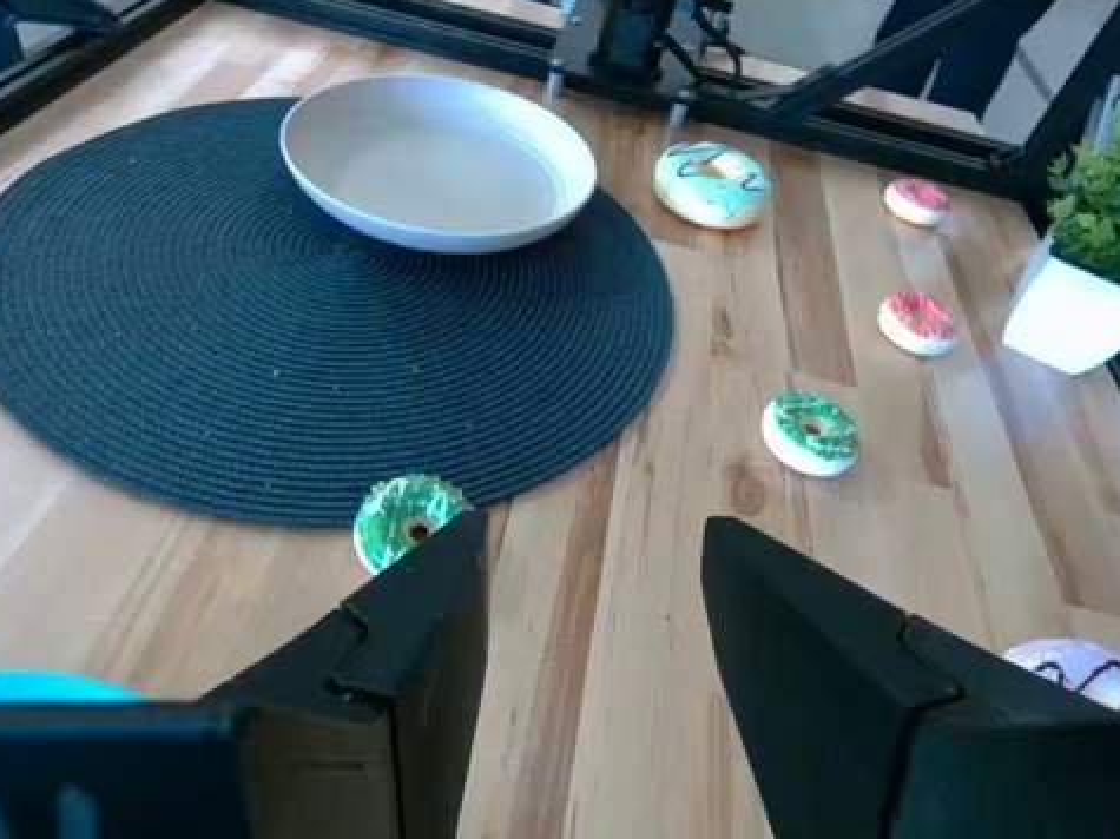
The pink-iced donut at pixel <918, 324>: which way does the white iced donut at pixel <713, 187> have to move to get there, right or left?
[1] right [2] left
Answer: [1]
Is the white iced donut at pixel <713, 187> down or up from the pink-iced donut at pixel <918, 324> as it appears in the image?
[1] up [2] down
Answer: [1]
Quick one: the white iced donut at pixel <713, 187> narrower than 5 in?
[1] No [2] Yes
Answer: [2]
